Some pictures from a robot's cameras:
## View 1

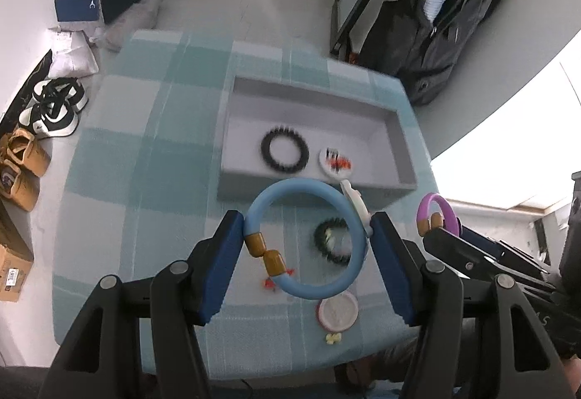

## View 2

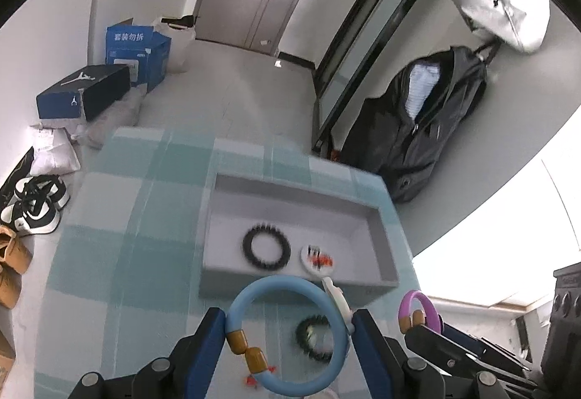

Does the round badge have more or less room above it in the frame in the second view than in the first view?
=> More
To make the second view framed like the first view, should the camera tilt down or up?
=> Down
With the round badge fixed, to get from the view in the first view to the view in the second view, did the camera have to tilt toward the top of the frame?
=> Yes
